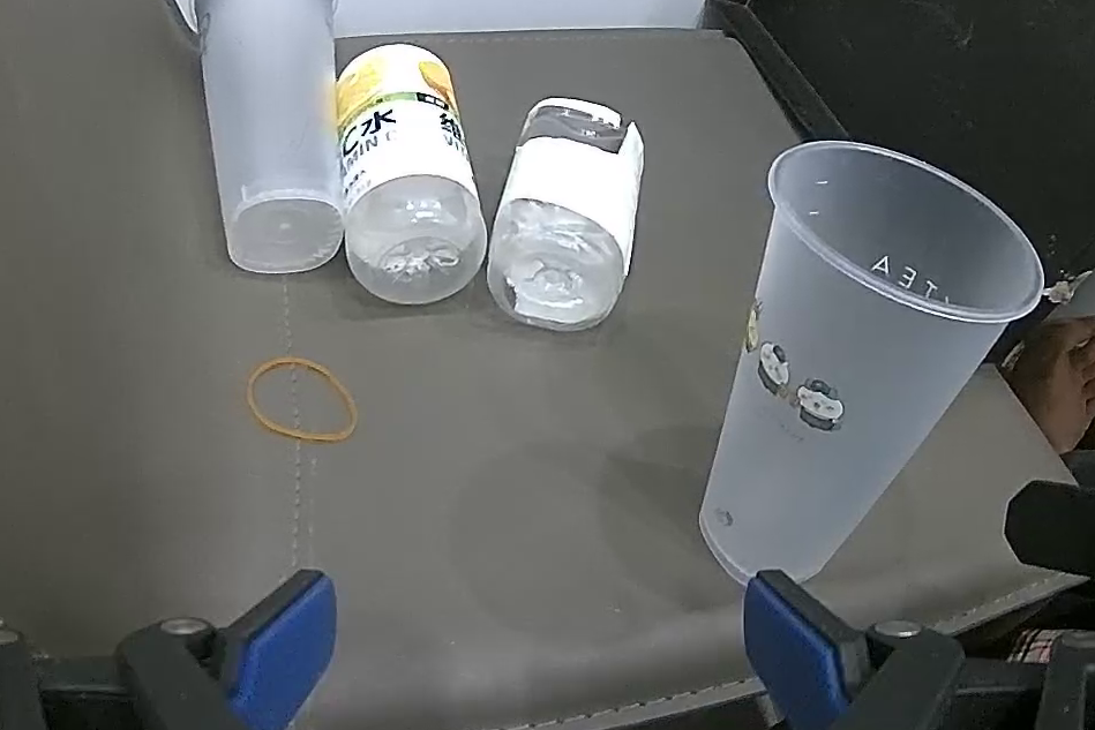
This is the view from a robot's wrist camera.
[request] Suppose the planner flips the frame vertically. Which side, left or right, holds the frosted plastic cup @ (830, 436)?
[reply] right
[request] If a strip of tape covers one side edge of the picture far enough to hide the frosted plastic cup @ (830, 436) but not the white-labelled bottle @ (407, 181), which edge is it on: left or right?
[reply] right
